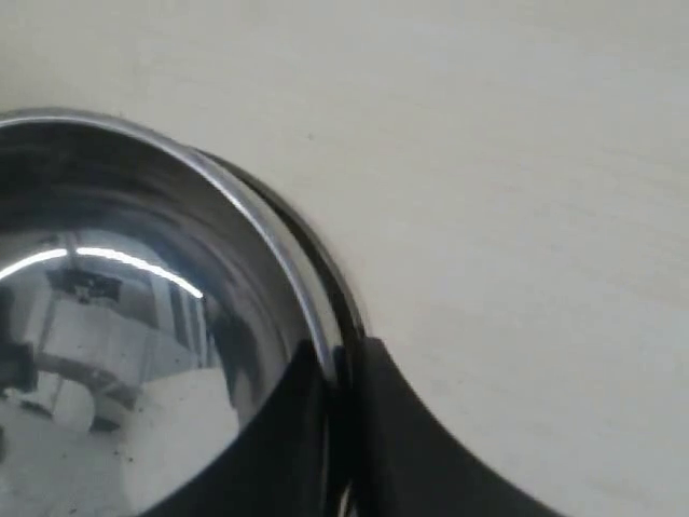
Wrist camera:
Tell me: the spot at pixel (409, 157) or the spot at pixel (184, 405), which is nearer the camera? The spot at pixel (184, 405).
how far the spot at pixel (614, 179) from the spot at pixel (415, 54)
(in inches) 3.1 inches.
Estimate how far from the lens the spot at pixel (561, 449) is. (in inches) 7.0 inches.
